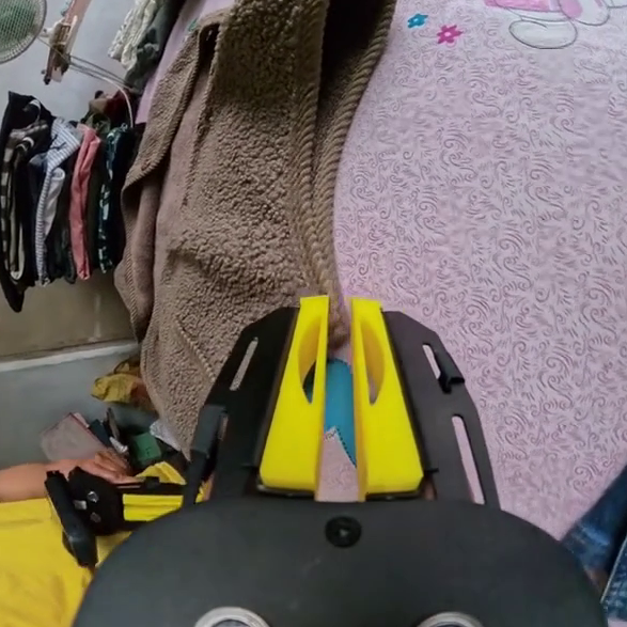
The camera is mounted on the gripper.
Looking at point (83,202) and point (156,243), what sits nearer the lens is point (156,243).
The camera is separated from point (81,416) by 179.6 cm.
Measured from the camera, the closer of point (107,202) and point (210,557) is point (210,557).
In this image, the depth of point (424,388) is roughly 7.8 cm.
